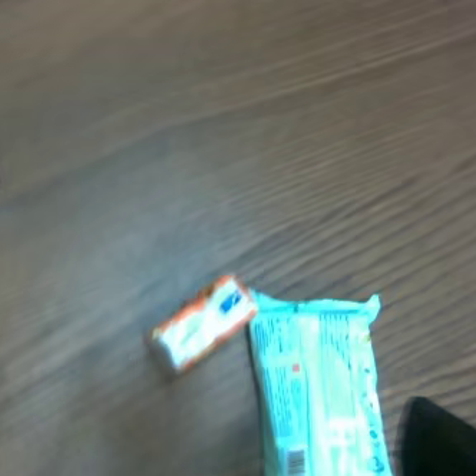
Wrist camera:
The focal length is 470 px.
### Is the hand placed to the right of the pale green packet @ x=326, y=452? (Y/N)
N.

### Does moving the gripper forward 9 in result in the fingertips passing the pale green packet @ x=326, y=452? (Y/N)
Y.

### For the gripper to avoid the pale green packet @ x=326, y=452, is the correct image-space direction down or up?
Up.

